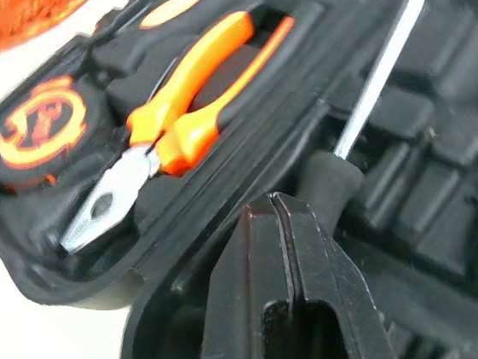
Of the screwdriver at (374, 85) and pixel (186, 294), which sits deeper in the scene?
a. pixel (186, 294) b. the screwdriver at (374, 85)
b. the screwdriver at (374, 85)
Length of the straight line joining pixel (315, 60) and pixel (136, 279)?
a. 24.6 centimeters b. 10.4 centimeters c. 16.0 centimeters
b. 10.4 centimeters
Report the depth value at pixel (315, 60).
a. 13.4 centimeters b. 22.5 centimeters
a. 13.4 centimeters
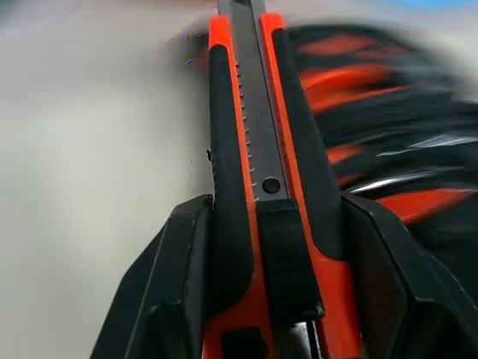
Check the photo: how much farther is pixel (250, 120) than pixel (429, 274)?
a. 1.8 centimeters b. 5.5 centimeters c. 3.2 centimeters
b. 5.5 centimeters
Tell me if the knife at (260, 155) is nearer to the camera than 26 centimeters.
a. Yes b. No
a. Yes
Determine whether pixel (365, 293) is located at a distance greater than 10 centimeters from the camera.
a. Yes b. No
b. No
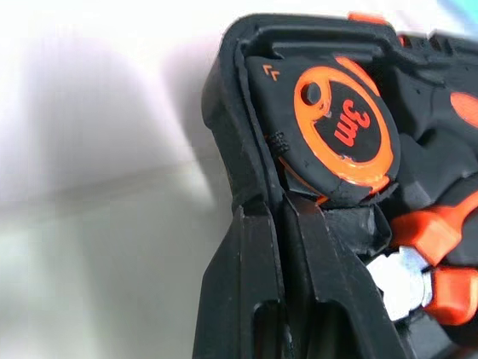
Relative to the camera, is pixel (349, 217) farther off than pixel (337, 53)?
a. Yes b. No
b. No
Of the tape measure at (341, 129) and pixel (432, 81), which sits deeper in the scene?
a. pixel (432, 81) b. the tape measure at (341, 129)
a. pixel (432, 81)
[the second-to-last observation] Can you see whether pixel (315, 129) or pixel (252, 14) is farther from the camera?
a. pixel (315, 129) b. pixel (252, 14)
b. pixel (252, 14)
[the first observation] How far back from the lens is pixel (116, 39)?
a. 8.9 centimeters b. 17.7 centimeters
b. 17.7 centimeters
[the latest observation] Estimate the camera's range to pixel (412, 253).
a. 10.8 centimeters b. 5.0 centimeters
a. 10.8 centimeters
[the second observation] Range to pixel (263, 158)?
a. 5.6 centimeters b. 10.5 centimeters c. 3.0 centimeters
b. 10.5 centimeters
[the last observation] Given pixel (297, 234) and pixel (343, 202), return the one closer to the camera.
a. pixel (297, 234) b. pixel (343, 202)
a. pixel (297, 234)
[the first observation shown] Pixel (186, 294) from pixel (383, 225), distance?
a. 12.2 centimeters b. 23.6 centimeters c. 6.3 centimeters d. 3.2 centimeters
c. 6.3 centimeters
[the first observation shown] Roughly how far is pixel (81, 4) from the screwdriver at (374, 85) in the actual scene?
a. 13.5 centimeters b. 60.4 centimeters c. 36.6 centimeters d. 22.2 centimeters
d. 22.2 centimeters
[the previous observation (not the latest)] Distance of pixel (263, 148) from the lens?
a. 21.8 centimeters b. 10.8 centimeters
b. 10.8 centimeters
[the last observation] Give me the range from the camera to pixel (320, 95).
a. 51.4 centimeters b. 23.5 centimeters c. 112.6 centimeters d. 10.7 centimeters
d. 10.7 centimeters
